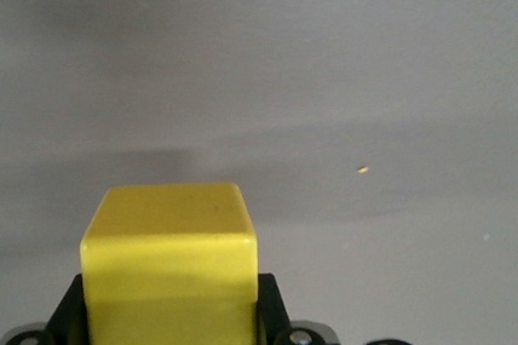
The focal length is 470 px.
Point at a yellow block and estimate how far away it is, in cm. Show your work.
Location: (167, 251)
Edge pixels: (85, 291), (256, 284)
Size in pixels = √((256 - 85)² + (291 - 284)²) = 171 px
True size ≈ 4.9 cm
Depth = focal length · true size / size in pixels = 470 · 4.9 / 171 = 13.5 cm
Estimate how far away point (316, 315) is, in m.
0.265
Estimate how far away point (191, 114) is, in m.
0.221
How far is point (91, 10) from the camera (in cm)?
20.4
